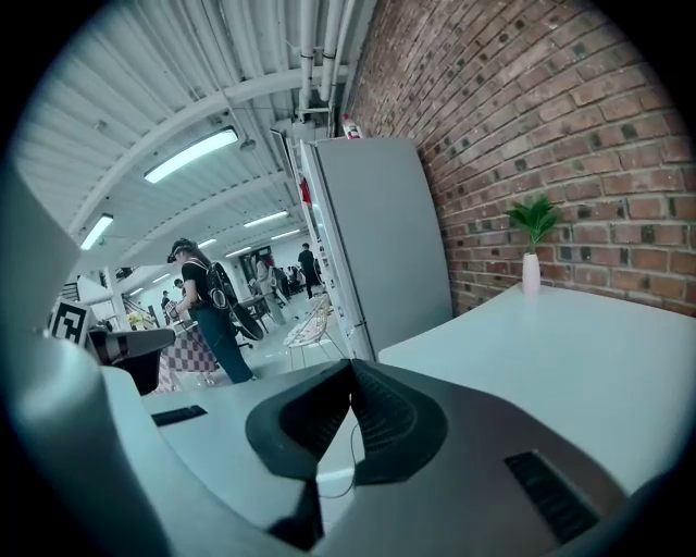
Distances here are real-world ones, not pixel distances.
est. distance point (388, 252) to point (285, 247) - 3.791 m.
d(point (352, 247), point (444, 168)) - 0.595 m.
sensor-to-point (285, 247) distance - 3.959 m.
